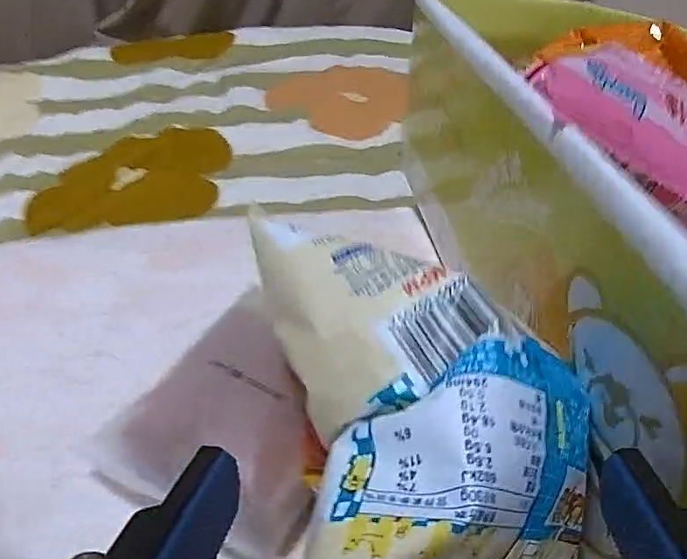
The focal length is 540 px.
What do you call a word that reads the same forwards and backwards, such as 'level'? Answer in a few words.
A palindrome
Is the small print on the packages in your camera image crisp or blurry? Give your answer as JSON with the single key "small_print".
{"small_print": "blurry"}
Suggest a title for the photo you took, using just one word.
Snacks
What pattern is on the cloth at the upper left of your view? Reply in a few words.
Stripes with large flowers
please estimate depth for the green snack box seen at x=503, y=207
178 mm
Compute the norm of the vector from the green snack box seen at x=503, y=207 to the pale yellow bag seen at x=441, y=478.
108 mm
